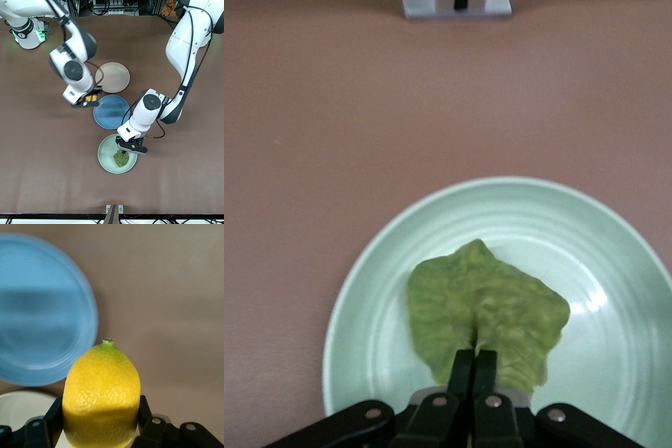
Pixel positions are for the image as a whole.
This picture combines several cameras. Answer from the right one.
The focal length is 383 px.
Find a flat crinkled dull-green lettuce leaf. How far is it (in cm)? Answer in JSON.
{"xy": [482, 317], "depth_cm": 18.0}
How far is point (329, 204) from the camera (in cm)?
22.9
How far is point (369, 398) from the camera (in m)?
0.19
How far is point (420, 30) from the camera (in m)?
0.28
